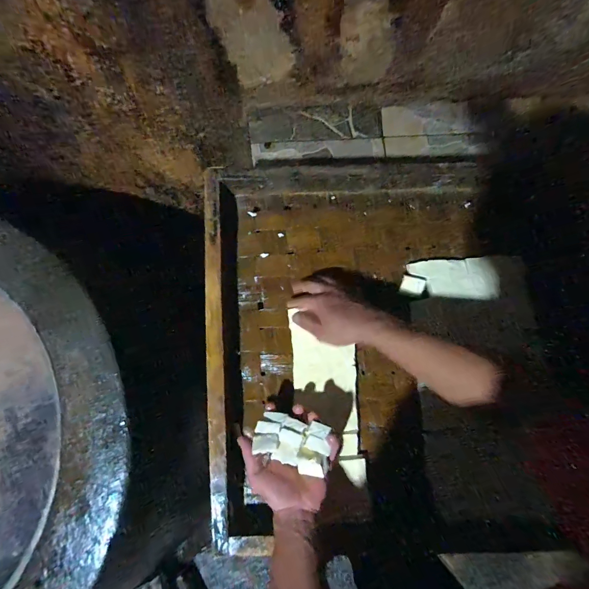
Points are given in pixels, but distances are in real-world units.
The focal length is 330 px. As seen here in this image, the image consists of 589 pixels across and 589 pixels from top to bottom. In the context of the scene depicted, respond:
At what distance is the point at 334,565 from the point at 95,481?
1.488 feet

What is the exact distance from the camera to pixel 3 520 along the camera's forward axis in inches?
32.45

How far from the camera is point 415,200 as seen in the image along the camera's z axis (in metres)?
0.597

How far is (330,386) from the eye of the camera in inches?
21.34

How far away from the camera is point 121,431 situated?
0.640 m

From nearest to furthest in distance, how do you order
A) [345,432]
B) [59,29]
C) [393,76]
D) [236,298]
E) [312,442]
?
[312,442], [345,432], [236,298], [59,29], [393,76]

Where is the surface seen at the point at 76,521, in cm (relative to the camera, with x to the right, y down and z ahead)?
(-39.9, 41.7, 60.1)

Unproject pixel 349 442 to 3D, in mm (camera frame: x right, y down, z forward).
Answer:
(89, 238, 522)

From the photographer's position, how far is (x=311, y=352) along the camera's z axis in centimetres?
55.1

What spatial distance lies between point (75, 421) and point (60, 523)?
0.582 feet

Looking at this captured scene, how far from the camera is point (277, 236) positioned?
1.993ft

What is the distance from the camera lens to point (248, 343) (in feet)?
1.873

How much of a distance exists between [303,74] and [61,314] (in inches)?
28.67

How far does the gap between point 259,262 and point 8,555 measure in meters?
0.975

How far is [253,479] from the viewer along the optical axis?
43.8 cm

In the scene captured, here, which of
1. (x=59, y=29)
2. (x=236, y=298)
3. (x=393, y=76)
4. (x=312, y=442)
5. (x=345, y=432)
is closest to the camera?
(x=312, y=442)

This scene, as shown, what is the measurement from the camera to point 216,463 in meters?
0.490

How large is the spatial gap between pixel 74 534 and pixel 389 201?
2.743ft

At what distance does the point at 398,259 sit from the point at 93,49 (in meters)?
0.737

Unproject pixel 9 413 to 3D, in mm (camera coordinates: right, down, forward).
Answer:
(-756, 318, 883)

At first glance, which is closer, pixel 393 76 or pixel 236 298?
pixel 236 298

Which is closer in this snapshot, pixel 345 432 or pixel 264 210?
pixel 345 432
